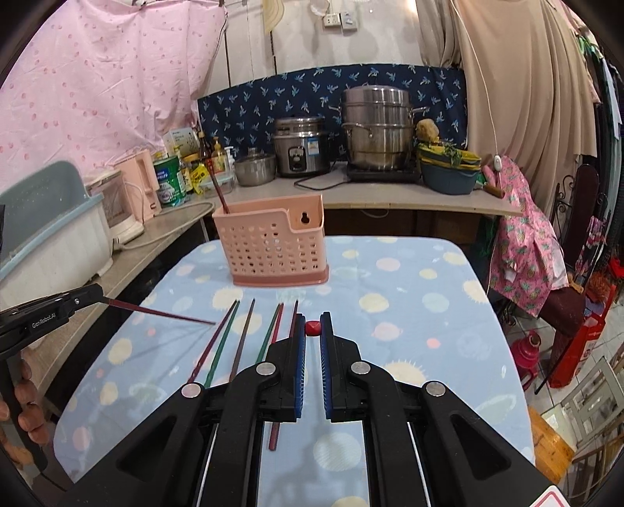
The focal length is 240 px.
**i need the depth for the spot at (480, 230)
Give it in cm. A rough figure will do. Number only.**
79

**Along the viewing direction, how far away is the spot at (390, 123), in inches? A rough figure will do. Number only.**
28

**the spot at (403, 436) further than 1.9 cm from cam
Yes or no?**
yes

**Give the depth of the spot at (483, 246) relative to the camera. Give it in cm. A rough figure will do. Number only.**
81

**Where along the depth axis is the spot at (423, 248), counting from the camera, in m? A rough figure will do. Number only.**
0.50

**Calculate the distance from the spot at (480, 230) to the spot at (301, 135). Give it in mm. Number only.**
809

